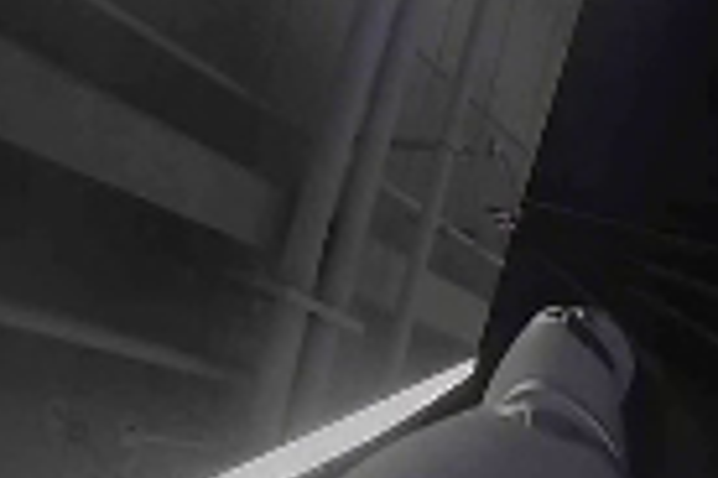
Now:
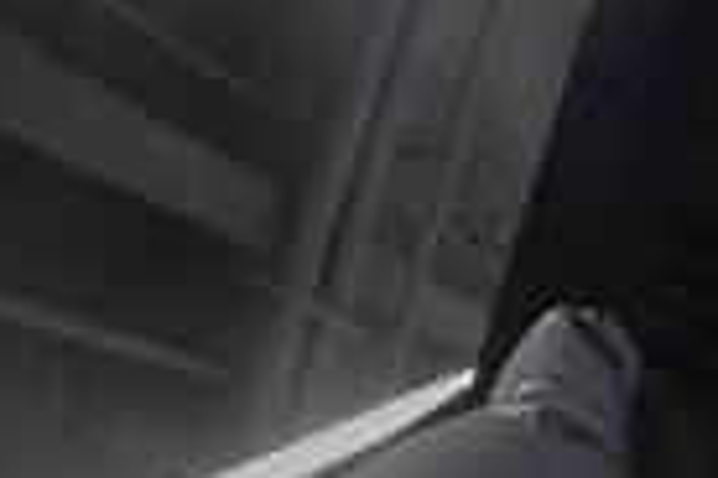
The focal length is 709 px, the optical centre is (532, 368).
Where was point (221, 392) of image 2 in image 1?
[222, 391]
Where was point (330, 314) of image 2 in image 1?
[329, 309]
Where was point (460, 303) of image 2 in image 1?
[459, 295]
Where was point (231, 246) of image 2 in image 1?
[229, 245]
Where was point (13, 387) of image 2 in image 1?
[13, 392]
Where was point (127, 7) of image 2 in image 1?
[120, 9]
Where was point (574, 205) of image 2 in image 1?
[573, 193]
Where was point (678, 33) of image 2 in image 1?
[674, 19]
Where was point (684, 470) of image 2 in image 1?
[684, 462]
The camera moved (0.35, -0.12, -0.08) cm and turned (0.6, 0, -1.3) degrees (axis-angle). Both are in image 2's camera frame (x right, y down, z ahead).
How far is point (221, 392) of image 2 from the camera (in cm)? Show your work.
In image 1: (222, 391)
Lens distortion: too large to triangulate
Depth by eye ≈ 252.5 cm
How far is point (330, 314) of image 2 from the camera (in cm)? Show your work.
In image 1: (329, 309)
Lens distortion: too large to triangulate
Depth by eye ≈ 241.7 cm
